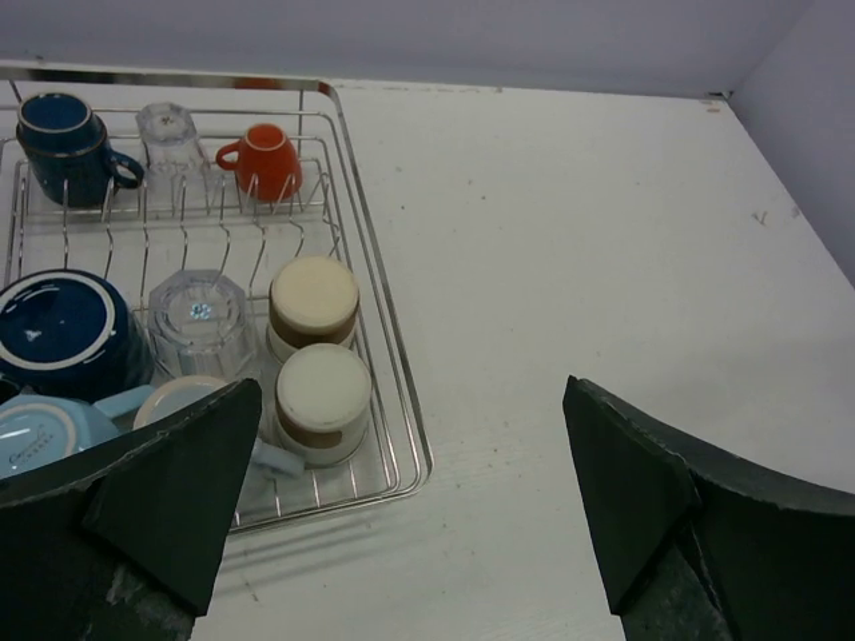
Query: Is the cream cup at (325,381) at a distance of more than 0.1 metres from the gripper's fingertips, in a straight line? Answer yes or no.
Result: Yes
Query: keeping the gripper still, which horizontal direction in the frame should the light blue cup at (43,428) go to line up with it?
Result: Right
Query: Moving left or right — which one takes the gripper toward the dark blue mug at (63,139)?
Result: Left
